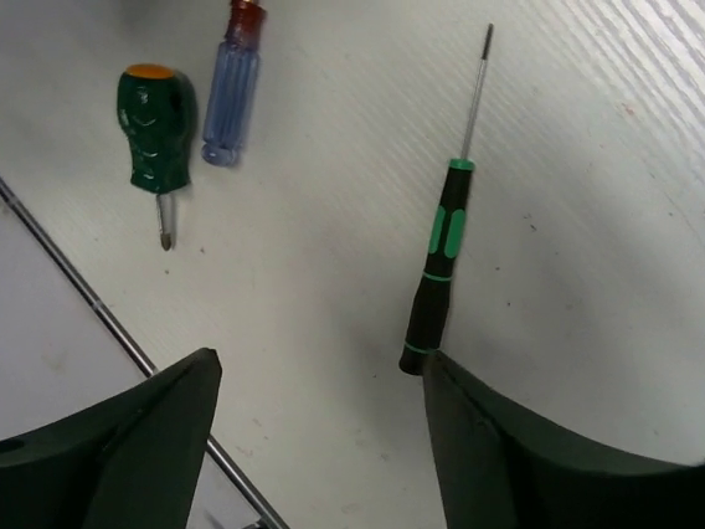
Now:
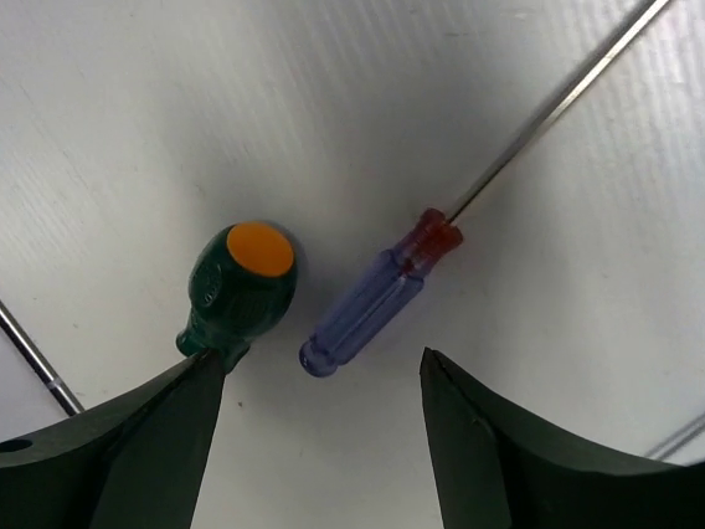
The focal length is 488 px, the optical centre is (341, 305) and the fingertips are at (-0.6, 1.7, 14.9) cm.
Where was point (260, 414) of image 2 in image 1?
[219, 249]
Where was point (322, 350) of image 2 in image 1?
[218, 145]
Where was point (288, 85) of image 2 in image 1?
out of view
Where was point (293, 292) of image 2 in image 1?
[180, 100]
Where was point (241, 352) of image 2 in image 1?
[172, 173]
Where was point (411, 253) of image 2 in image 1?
[238, 35]
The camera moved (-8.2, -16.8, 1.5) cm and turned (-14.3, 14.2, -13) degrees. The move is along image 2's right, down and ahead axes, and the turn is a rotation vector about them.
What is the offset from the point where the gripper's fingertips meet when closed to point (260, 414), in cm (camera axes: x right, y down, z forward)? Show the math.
Match in image 1: (219, 249)
Lens distortion: small
Without the rotation = (219, 249) rotated by (14.3, -14.2, 13) degrees = (99, 60)
Shift in y = 60 - 414 = -354 px
Pixels from centre = 60 - 305 = -245 px
Depth = (focal length * move down - pixels from centre * move ahead) / shift = (488 * (-16.8) - (-245) * 1.5) / (-354) = (-8198.4 - (-367.5)) / (-354) = -7830.9 / (-354) = 22.1 cm
Right of the camera = (x - centre x) * depth / focal length = (260 - 341) * 22.1 / 488 = -3.7 cm
Down from the camera = (y - centre y) * depth / focal length = (414 - 305) * 22.1 / 488 = 4.9 cm
From the fingertips = (right, down, depth) - fingertips = (-3.7, 4.9, 22.1) - (-0.6, 1.7, 14.9) = (-3.1, 3.2, 7.2) cm
Would the fingertips close on that exact spot? no
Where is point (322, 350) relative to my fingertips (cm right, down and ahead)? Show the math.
Match in image 1: (218, 145)
Lens distortion: small
Without the rotation = (218, 145) rotated by (14.3, -14.2, 13) degrees = (116, -77)
Shift in y = -77 - 350 = -427 px
Pixels from centre = -77 - 305 = -382 px
Depth = (focal length * move down - pixels from centre * move ahead) / shift = (488 * (-16.8) - (-382) * 1.5) / (-427) = (-8198.4 - (-573)) / (-427) = -7625.4 / (-427) = 17.9 cm
Right of the camera = (x - centre x) * depth / focal length = (322 - 341) * 17.9 / 488 = -0.7 cm
Down from the camera = (y - centre y) * depth / focal length = (350 - 305) * 17.9 / 488 = 1.7 cm
From the fingertips = (right, down, depth) - fingertips = (-0.7, 1.7, 17.9) - (-0.6, 1.7, 14.9) = (-0.1, 0.0, 3.0) cm
Would the fingertips close on that exact spot? no
